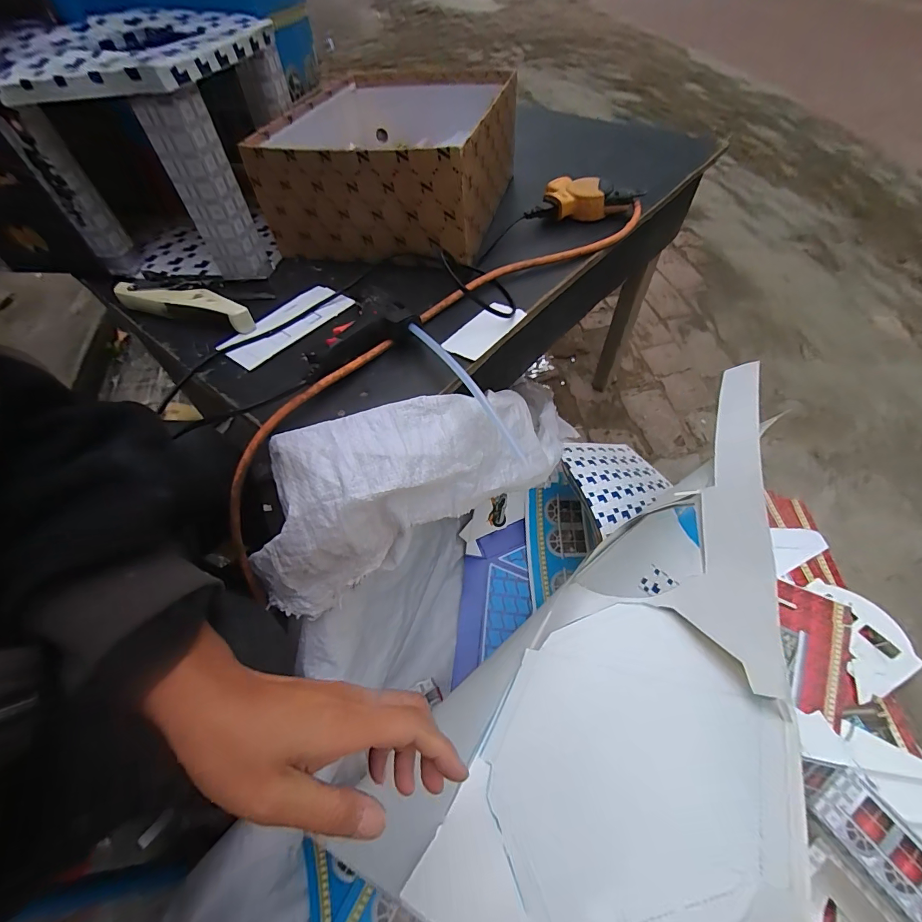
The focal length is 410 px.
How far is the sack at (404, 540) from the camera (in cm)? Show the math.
Opposite edges: (274, 436), (574, 434)
Real span ≈ 27.3 cm
Span in the image = √((574 - 274)² + (436 - 434)²) = 300 px
Distance from the camera = focal length · real span / span in the image = 410 · 27.3 / 300 = 37.3 cm
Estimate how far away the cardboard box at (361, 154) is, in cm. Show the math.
Opposite edges: (239, 153), (514, 153)
Real span ≈ 35.9 cm
Span in the image = 514 - 239 = 275 px
Distance from the camera = focal length · real span / span in the image = 410 · 35.9 / 275 = 53.5 cm
